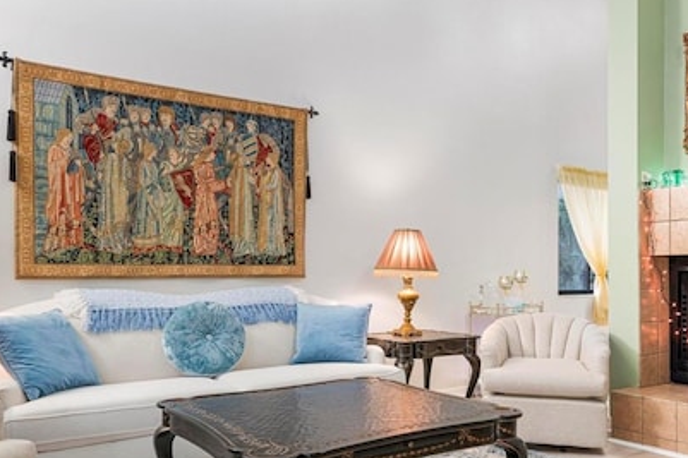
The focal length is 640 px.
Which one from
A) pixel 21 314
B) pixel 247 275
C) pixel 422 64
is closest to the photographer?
pixel 21 314

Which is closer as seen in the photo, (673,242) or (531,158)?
(673,242)

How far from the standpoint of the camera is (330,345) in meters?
3.79

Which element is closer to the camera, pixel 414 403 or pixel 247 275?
pixel 414 403

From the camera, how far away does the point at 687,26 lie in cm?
386

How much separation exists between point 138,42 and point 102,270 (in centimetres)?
136

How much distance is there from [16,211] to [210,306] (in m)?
1.12

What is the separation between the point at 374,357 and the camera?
3.94 metres

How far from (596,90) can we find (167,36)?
13.2ft

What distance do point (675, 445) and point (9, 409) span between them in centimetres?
328

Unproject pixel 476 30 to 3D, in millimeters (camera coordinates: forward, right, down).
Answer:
(5322, 1093, -1628)

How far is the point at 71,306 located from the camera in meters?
3.48

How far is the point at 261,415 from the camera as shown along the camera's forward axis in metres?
2.30

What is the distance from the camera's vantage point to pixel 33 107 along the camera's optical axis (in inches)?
142

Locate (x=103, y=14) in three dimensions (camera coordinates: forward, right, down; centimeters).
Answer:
(388, -136, -122)

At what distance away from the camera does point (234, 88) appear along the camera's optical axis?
4263 mm

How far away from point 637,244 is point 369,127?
205 cm

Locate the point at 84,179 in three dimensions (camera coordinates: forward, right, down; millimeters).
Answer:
(3726, -1431, -269)

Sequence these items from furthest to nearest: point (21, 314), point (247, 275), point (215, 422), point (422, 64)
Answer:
point (422, 64) > point (247, 275) > point (21, 314) > point (215, 422)

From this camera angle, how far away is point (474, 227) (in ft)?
17.2

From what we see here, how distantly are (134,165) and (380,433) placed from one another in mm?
2490

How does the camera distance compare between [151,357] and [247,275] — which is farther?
[247,275]

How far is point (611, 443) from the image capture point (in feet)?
11.9
